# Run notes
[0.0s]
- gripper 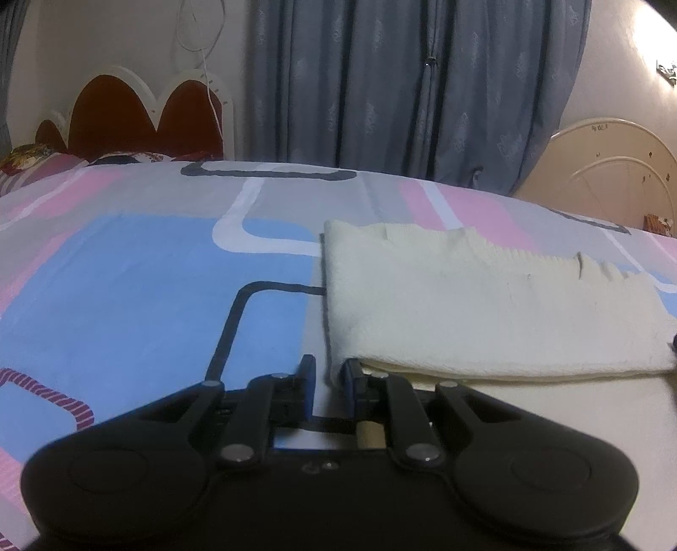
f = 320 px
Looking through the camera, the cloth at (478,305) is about 7.8 inches away.
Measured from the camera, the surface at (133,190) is 13.1 inches away.
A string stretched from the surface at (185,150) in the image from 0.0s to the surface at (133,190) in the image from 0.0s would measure 39.1 inches.
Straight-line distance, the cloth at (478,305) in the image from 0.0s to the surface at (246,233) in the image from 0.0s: 7.8 inches.
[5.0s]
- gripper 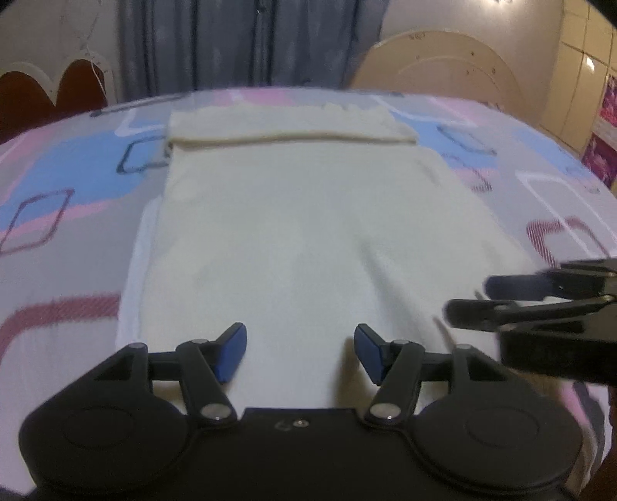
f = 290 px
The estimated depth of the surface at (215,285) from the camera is 7.3 inches.
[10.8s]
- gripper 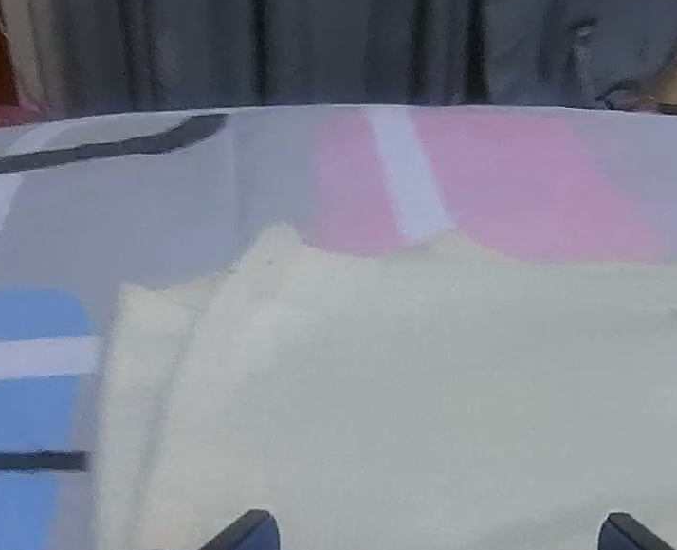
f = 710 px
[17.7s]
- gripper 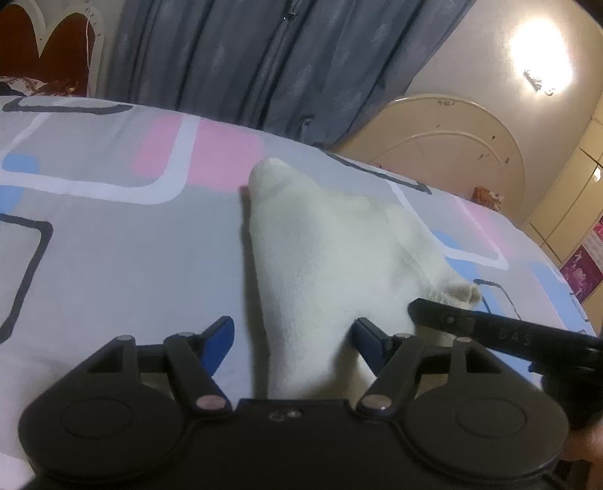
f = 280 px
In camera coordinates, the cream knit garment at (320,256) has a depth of 6.4 inches.
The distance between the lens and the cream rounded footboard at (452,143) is 52.8 inches.
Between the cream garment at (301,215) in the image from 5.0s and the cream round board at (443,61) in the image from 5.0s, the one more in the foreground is the cream garment.
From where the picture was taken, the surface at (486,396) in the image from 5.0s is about 2.3 inches away.
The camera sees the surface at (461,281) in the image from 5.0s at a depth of 8.0 inches.
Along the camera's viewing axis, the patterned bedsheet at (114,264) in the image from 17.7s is 5.8 inches out.
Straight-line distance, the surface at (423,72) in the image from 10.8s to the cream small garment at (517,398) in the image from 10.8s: 42.7 inches.
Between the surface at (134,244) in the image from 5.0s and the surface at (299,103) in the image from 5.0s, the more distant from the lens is the surface at (299,103) in the image from 5.0s.
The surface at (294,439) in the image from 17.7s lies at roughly 1.9 inches from the camera.
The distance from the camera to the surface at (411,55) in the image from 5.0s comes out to 50.5 inches.
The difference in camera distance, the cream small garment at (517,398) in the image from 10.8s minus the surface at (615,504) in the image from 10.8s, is 1.6 inches.
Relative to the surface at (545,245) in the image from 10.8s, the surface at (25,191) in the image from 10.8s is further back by 2.3 inches.
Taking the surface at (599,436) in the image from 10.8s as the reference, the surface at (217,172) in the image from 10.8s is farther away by 6.4 inches.
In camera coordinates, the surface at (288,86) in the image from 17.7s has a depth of 39.2 inches.
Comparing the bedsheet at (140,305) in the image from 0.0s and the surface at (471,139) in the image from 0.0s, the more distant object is the surface at (471,139) in the image from 0.0s.
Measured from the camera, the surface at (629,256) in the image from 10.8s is 11.8 inches away.
